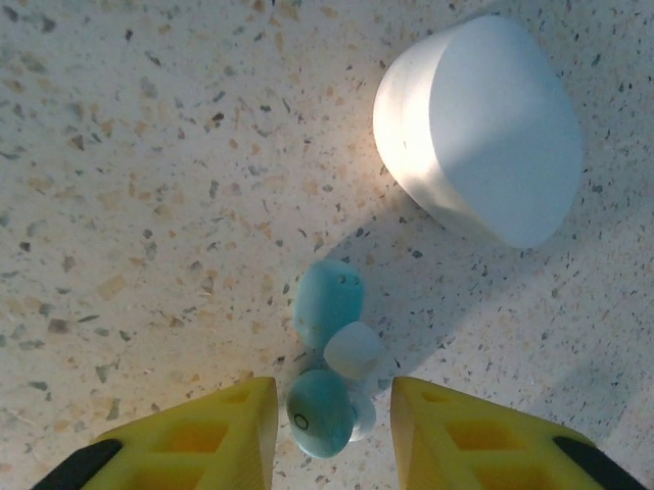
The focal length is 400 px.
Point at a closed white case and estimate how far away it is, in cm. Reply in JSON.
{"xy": [480, 129], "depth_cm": 8.3}
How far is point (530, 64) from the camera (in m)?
0.088
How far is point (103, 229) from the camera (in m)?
0.075
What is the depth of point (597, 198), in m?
0.156
